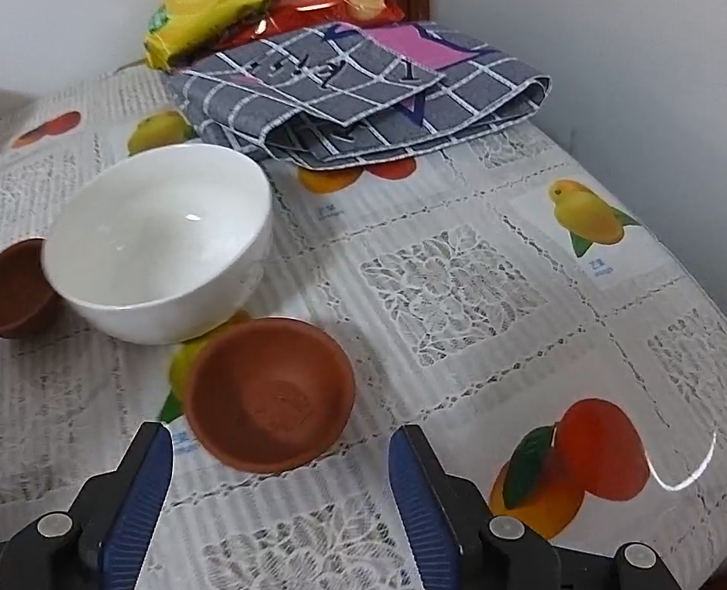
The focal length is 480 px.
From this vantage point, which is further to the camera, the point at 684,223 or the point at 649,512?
the point at 684,223

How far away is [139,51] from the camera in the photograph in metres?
0.51

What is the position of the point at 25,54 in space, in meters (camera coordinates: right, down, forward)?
(-0.401, -0.310, 0.427)

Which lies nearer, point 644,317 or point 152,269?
point 644,317

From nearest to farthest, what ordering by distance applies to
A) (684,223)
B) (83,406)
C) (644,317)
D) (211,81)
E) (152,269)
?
(83,406)
(644,317)
(152,269)
(211,81)
(684,223)

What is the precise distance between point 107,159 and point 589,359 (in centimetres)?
38.6

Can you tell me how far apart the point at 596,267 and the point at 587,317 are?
3.8cm

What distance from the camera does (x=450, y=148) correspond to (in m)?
0.34

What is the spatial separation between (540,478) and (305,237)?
189 millimetres

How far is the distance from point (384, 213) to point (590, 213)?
0.454ft

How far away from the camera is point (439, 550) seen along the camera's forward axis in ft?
0.25

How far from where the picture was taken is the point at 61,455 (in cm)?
19.2

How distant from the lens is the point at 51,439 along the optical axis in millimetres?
198

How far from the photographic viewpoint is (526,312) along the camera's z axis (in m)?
0.24

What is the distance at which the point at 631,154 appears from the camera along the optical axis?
413mm

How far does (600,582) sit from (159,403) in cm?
20.7

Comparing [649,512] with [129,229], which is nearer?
[649,512]

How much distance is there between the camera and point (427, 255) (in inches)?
10.83

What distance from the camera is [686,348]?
0.23m

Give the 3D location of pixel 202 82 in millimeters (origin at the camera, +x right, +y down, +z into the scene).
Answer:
(-117, -165, 325)

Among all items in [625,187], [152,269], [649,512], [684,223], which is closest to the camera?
[649,512]

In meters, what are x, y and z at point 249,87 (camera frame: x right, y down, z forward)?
(-0.076, -0.149, 0.312)

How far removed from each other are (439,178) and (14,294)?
0.29m
